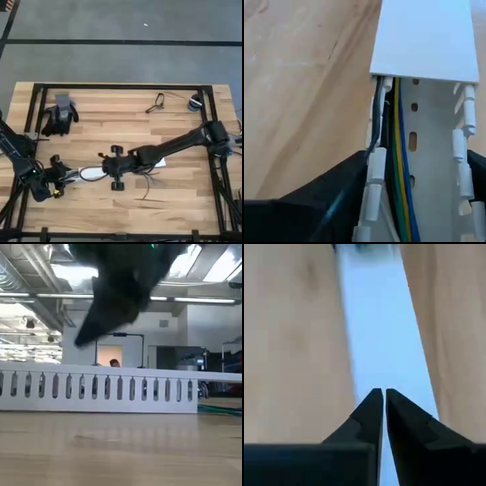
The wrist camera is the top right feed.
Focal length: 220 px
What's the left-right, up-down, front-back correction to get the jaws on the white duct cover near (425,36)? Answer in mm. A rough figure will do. right by 9, up by 59 and forward by 23
